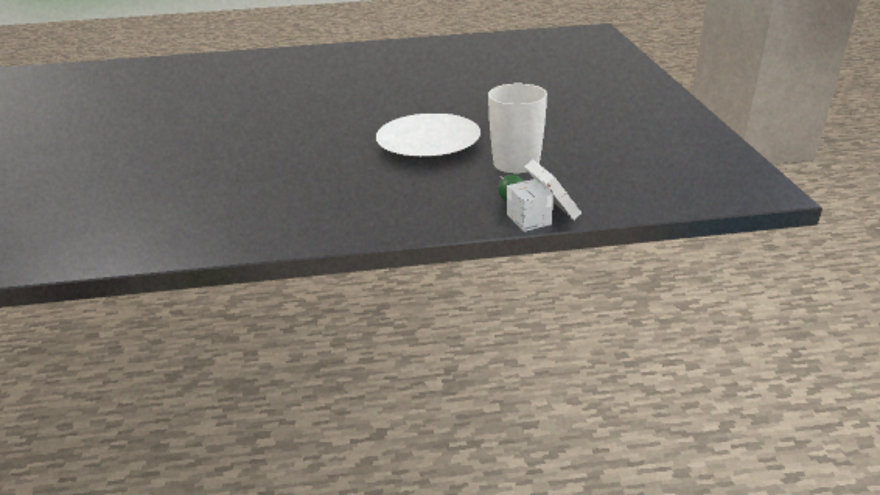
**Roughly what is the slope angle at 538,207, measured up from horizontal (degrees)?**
89°.

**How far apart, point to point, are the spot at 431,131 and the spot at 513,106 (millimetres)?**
235 mm.

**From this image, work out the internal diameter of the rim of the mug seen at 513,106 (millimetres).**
82 mm.

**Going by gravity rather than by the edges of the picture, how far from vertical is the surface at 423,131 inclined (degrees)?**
88°.

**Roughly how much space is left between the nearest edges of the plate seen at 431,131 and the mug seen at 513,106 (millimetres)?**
43 mm.

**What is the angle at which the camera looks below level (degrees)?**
33°.

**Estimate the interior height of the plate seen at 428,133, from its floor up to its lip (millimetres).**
11 mm.

